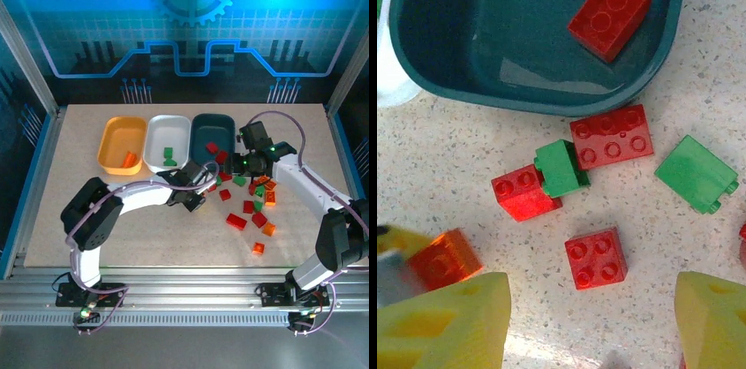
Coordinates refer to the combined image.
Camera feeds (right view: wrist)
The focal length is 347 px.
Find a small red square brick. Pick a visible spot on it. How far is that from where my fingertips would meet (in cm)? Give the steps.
Where the fingertips would meet: at (591, 288), depth: about 9.3 cm
Small red square brick: at (596, 258), depth: about 21.5 cm
Ahead = object depth - fingertip depth = 21.5 - 9.3 = 12.2 cm
Right of the fingertips: about 0.5 cm
Down from the fingertips: about 2.6 cm
Distance = sqrt(ahead^2 + right^2 + down^2) = sqrt(12.2^2 + 0.5^2 + 2.6^2) = 12.5 cm
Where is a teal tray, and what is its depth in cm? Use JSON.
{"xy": [670, 34], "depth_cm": 16.2}
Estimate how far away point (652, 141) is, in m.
0.228
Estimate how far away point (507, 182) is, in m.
0.217
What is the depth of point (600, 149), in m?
0.217
